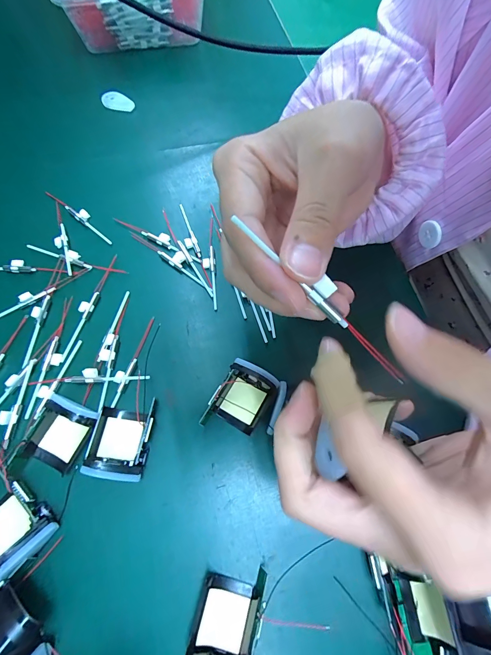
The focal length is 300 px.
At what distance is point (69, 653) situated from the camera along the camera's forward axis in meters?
0.167

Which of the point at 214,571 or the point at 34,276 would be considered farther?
the point at 34,276

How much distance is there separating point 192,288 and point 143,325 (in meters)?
0.050

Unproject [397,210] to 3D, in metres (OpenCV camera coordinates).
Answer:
(0.086, -0.066, 0.172)

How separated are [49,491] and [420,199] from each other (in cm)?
28.3

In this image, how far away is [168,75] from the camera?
0.358 m

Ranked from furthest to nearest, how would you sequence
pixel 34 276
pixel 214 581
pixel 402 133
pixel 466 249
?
pixel 34 276
pixel 466 249
pixel 214 581
pixel 402 133

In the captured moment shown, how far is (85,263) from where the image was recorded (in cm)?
25.6

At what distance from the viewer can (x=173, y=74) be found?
0.362 metres

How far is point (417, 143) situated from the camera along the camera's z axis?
0.152m

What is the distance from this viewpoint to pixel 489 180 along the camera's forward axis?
17.4cm

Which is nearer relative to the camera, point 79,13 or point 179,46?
point 79,13

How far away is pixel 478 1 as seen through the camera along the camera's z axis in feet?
0.573

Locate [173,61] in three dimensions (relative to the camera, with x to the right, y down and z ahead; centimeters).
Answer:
(-8.8, -32.7, 37.3)

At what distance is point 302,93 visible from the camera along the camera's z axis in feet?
0.542

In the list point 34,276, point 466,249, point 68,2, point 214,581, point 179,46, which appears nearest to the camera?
point 214,581

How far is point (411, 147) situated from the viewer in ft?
0.505

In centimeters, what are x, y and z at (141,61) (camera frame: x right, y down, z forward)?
(-12.7, -32.6, 37.2)

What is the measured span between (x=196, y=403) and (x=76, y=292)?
132mm

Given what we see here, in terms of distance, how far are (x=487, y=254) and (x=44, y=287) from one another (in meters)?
0.322

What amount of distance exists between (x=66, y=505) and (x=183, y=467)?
74mm

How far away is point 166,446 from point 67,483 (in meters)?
0.063

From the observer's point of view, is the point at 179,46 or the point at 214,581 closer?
the point at 214,581
